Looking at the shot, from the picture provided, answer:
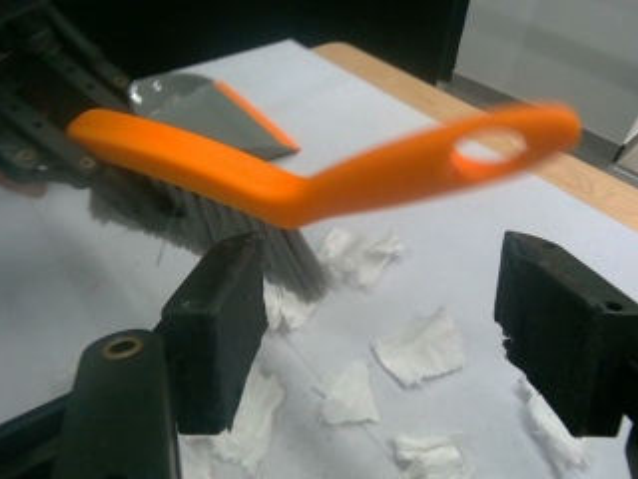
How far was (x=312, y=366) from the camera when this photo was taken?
27.1 centimetres

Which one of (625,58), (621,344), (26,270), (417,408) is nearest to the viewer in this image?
(621,344)

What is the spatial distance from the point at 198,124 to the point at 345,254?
0.819ft

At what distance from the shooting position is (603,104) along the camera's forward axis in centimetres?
150.2

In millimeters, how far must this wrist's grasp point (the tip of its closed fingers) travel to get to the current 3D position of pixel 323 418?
163

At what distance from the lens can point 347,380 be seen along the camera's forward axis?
26.1cm

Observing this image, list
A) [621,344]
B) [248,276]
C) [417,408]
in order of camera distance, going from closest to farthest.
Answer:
[621,344]
[248,276]
[417,408]

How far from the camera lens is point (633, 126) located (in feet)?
4.78

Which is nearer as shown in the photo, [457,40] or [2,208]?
[2,208]

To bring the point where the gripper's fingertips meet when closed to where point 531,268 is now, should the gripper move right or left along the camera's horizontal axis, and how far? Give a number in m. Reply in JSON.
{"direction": "right", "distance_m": 0.028}

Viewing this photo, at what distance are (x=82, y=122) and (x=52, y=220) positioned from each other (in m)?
0.21

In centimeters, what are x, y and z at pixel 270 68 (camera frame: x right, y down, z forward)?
(-6.4, -22.6, 57.7)

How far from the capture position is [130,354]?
66mm

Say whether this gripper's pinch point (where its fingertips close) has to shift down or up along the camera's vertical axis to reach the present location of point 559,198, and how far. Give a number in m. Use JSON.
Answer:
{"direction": "up", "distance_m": 0.046}

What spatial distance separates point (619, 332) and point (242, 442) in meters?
0.21

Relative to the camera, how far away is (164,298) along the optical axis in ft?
1.02

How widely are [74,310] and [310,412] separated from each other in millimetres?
179

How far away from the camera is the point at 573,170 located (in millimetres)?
450

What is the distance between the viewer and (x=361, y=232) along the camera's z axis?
0.36m

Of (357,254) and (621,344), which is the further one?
(357,254)

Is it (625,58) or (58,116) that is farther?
(625,58)

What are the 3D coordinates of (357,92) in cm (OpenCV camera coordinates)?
(4.9, -18.2, 53.7)

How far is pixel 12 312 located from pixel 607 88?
5.859ft

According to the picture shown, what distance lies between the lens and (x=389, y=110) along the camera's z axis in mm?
507

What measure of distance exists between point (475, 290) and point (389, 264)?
66 millimetres

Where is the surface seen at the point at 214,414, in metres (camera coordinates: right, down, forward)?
(-0.018, 0.029, 0.074)

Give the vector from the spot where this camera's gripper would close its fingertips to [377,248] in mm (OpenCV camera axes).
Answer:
(31, -2, 220)
